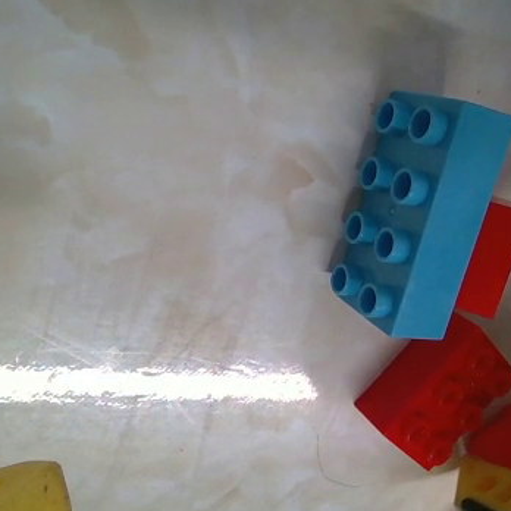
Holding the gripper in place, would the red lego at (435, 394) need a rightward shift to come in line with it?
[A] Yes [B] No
B
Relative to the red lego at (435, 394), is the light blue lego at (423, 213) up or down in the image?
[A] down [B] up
B
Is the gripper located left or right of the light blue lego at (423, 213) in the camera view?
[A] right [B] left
B
